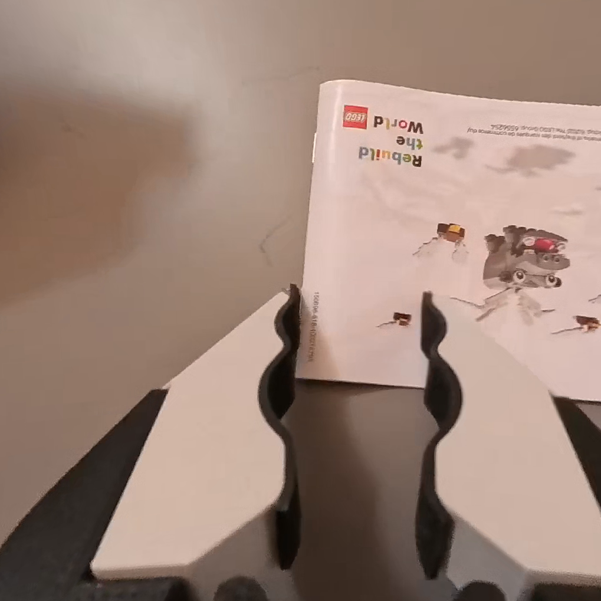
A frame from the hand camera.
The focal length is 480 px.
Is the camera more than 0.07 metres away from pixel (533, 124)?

yep

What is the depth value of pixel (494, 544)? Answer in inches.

2.4 inches

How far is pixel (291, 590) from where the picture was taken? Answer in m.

0.137 metres

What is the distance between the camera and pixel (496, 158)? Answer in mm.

161 millimetres

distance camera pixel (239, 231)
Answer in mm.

166 millimetres

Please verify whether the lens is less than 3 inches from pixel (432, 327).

nope

